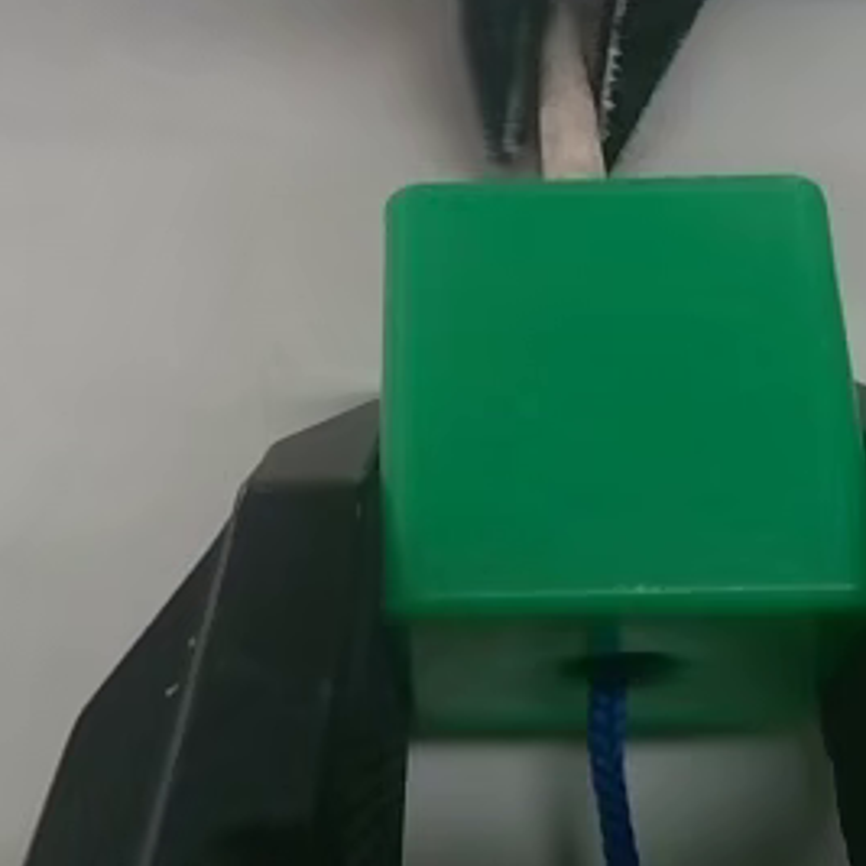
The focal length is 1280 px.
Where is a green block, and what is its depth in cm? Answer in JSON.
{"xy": [624, 452], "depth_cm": 7.4}
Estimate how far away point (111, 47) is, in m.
0.13
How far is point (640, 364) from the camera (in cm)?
7.6
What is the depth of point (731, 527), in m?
0.07
